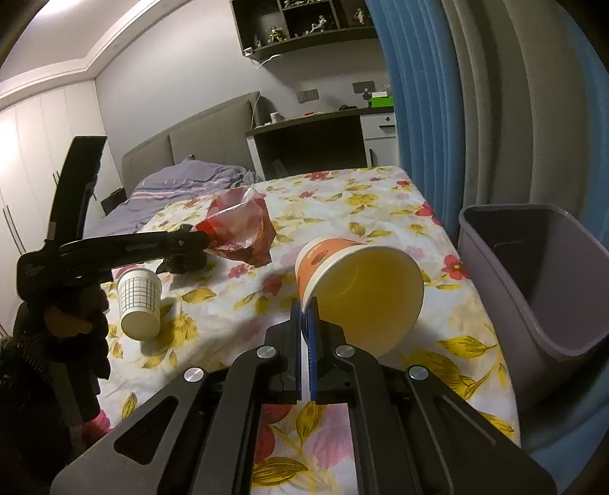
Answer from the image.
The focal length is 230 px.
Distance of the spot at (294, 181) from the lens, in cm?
62.2 centimetres
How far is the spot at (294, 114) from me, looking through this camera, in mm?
1691 millimetres
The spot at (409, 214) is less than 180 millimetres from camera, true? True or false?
false
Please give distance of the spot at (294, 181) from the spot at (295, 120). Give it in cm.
87.2 centimetres
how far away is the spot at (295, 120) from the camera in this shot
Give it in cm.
126.2 centimetres
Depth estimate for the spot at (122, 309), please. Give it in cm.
20.4 centimetres
